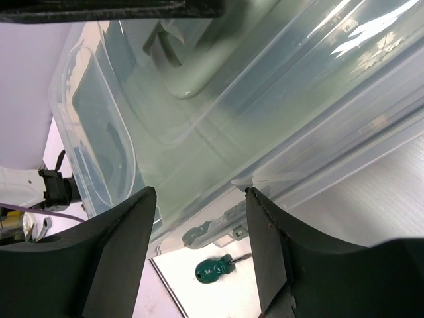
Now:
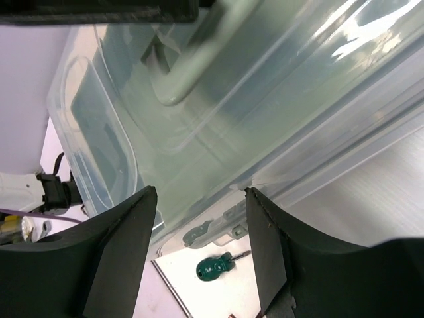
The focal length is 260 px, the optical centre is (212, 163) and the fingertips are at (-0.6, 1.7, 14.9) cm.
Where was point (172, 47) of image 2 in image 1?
[176, 35]
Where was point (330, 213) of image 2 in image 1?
[333, 218]
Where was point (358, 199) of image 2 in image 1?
[364, 203]
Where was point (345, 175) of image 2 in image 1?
[350, 177]
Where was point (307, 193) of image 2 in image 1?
[310, 195]
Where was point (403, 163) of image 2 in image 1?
[412, 166]
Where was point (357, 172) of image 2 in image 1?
[363, 175]
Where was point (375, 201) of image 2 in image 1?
[381, 206]
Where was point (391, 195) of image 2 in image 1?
[399, 200]
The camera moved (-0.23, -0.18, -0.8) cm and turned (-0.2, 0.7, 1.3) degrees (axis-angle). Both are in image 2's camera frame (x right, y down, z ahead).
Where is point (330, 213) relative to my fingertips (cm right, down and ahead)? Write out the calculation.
In image 1: (333, 218)
Lens distortion: small
Without the rotation = (333, 218) rotated by (0.2, -0.7, -1.3) degrees = (330, 214)
Shift in y = 214 − 213 = 1 px, too small to triangulate
Estimated depth ≈ 29.9 cm
Right of the camera ≈ 13.8 cm
Down from the camera ≈ 5.9 cm
From the fingertips = (right, down, depth) − fingertips = (13.8, 5.9, 29.9) − (-0.6, 1.7, 14.9) = (14.4, 4.2, 15.0) cm
If I closed now, would that point be between the fingertips? no
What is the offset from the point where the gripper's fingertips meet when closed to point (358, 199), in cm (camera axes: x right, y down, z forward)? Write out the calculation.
In image 1: (364, 203)
Lens distortion: small
Without the rotation = (364, 203) rotated by (0.2, -0.7, -1.3) degrees = (361, 198)
Shift in x = 361 − 358 = 3 px, too small to triangulate
Estimated depth ≈ 28.0 cm
Right of the camera ≈ 15.9 cm
Down from the camera ≈ 3.9 cm
From the fingertips = (right, down, depth) − fingertips = (15.9, 3.9, 28.0) − (-0.6, 1.7, 14.9) = (16.5, 2.2, 13.1) cm
If I closed now, would that point be between the fingertips? no
